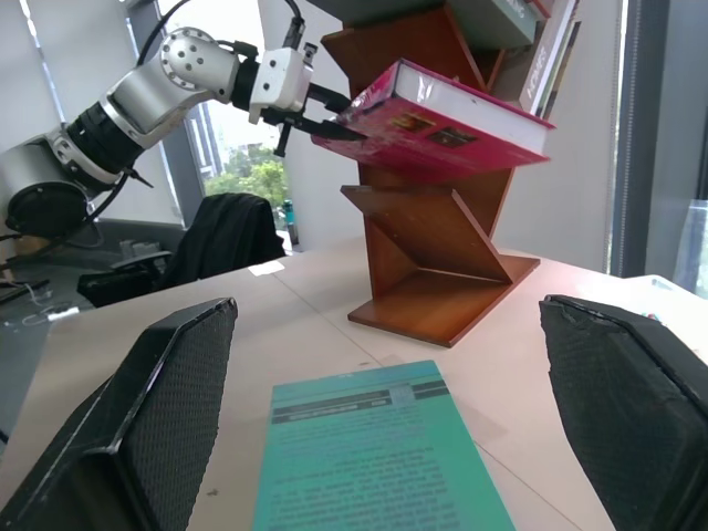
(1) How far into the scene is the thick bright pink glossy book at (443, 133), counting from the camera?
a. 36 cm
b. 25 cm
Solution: a. 36 cm
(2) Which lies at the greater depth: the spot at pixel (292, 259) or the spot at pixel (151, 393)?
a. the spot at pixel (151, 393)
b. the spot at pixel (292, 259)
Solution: b. the spot at pixel (292, 259)
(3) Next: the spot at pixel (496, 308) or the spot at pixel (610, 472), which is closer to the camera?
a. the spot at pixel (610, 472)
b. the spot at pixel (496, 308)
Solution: a. the spot at pixel (610, 472)
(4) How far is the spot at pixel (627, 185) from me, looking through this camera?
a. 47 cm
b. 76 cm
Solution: b. 76 cm
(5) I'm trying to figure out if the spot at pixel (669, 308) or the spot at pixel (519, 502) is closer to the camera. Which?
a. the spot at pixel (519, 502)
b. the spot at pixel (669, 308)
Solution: a. the spot at pixel (519, 502)
